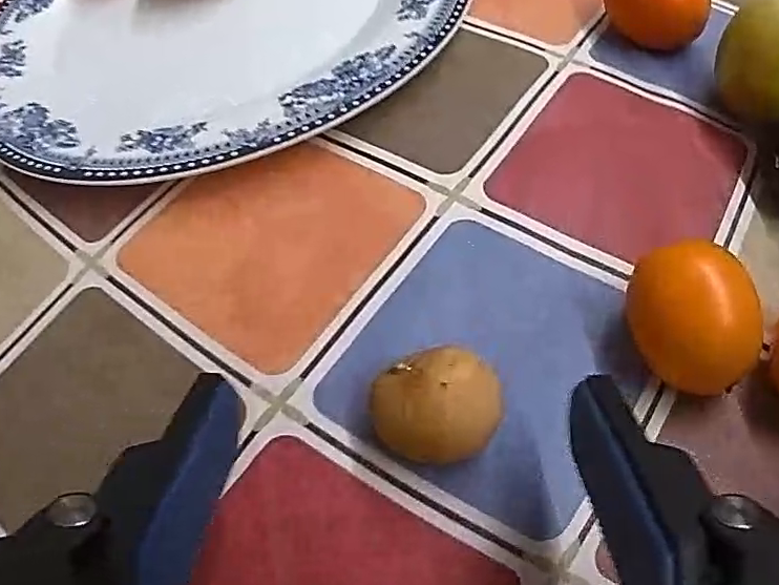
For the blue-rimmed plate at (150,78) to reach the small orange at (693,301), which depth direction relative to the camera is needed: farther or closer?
closer
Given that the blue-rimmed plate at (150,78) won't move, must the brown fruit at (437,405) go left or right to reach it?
left
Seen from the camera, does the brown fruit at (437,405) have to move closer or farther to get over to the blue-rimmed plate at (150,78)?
farther
